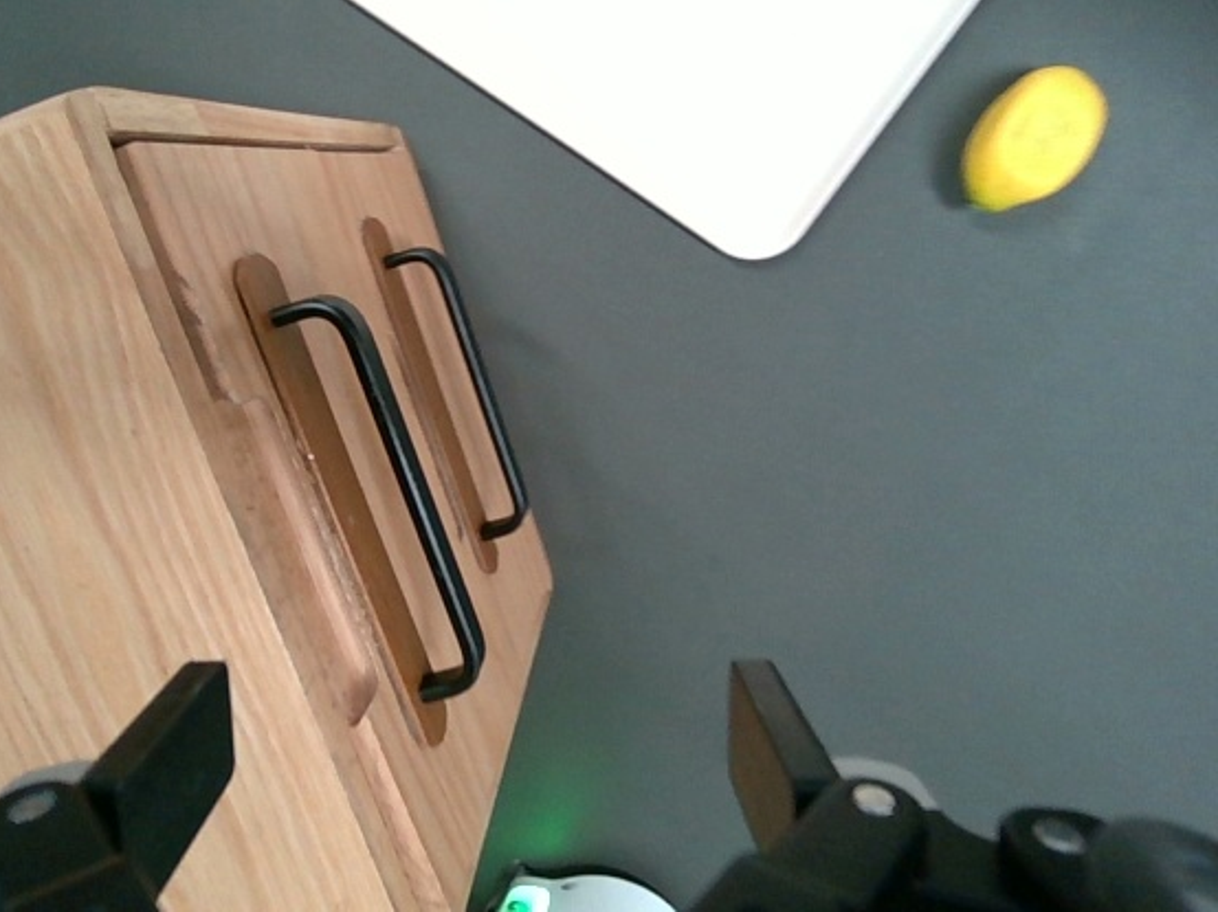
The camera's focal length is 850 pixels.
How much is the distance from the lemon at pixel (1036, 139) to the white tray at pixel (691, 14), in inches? approx 8 inches
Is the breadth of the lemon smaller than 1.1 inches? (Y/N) N.
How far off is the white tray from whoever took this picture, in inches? About 20 inches.
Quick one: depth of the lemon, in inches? Looks like 18 inches.
